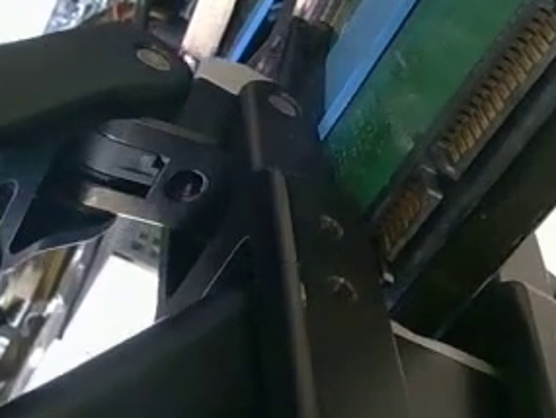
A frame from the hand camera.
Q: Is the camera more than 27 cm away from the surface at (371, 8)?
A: nope
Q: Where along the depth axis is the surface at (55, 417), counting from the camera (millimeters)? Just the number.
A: 67
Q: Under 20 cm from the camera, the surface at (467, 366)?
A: yep
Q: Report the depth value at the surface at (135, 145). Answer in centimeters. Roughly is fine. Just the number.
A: 10
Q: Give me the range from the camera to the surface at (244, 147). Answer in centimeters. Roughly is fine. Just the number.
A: 10
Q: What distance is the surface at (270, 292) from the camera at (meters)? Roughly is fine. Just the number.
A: 0.08
